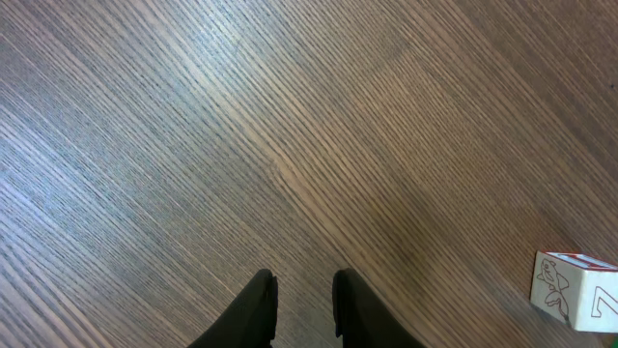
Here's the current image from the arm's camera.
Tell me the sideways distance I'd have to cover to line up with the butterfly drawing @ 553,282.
right: 12.8 centimetres
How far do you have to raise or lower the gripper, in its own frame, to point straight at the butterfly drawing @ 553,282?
down: 5.0 centimetres
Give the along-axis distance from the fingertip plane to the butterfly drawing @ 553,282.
5.1 centimetres
